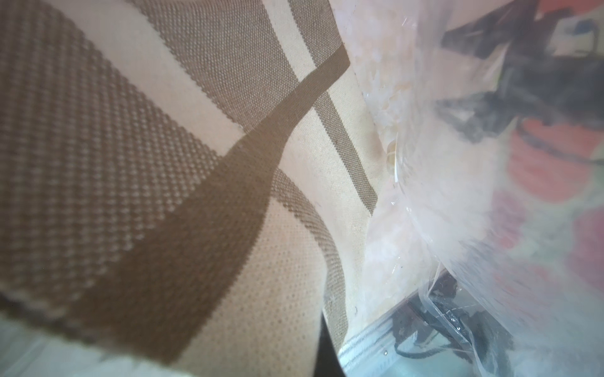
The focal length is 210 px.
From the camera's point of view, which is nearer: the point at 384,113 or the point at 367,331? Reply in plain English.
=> The point at 384,113.
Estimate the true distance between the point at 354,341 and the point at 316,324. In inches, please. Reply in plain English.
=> That's roughly 14.8 inches.
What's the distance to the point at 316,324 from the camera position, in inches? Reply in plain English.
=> Roughly 2.5 inches.
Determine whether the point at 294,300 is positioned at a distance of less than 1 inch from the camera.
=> No
